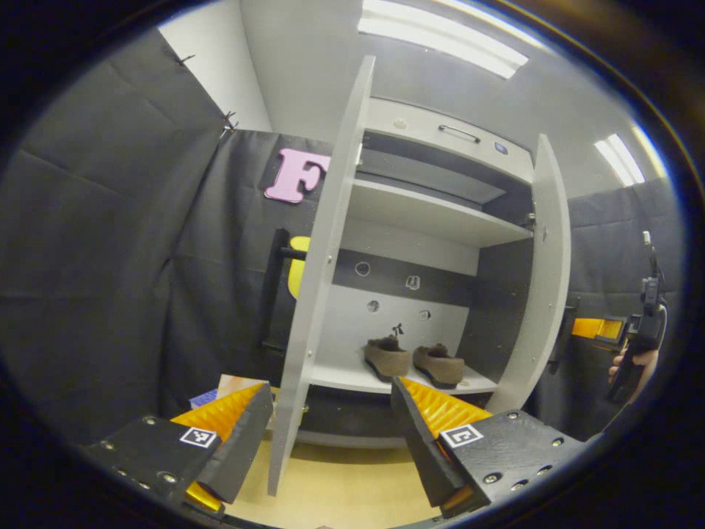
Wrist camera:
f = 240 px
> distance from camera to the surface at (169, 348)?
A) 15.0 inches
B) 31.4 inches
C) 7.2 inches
B)
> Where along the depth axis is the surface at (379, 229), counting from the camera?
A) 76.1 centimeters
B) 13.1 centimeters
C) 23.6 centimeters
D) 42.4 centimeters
A)
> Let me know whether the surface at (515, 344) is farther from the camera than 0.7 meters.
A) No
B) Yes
A)
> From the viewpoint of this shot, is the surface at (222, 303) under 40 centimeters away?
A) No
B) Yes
A)
